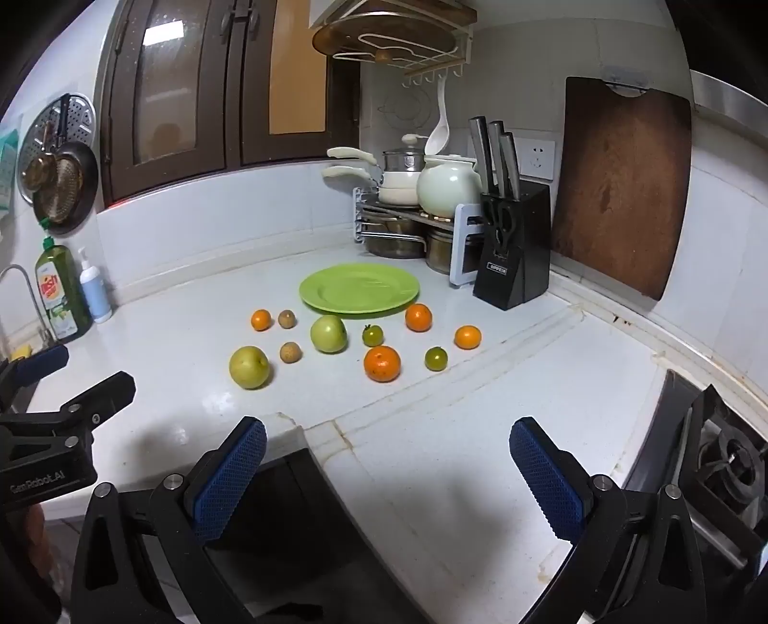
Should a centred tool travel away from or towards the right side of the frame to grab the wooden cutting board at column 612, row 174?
towards
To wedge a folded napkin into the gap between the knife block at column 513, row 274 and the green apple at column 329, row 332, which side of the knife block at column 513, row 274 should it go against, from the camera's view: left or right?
left
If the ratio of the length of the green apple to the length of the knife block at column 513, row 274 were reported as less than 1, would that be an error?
no
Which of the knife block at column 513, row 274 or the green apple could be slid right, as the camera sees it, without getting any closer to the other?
the knife block
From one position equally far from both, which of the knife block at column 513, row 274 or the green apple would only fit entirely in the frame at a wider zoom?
the knife block
